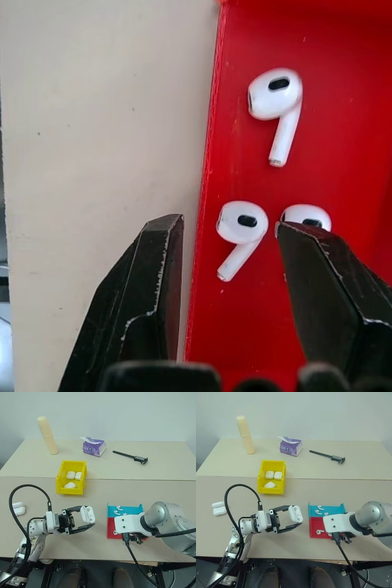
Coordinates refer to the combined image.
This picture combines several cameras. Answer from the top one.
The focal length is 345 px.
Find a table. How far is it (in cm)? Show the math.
Pixel: (98, 131)
Edges: (6, 208), (196, 208)
Apparent size = 196 - 6 = 190 px
Actual size ~ 6.7 cm
Distance = focal length * actual size / apparent size = 345 * 6.7 / 190 = 12.2 cm
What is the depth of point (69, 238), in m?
0.124
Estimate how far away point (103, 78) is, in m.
0.113
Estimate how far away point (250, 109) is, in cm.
11.6
